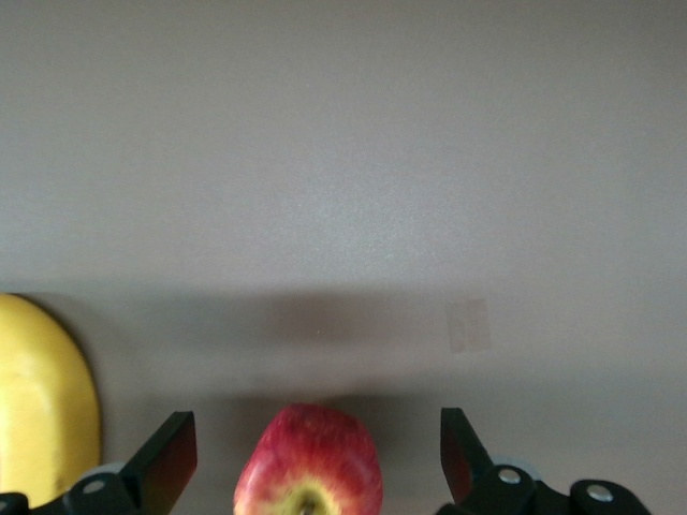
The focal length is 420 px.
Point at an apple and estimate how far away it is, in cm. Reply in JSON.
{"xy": [308, 472], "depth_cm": 17.2}
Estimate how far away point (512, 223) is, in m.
0.24
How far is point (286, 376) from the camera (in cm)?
23.3
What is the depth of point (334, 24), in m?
0.23
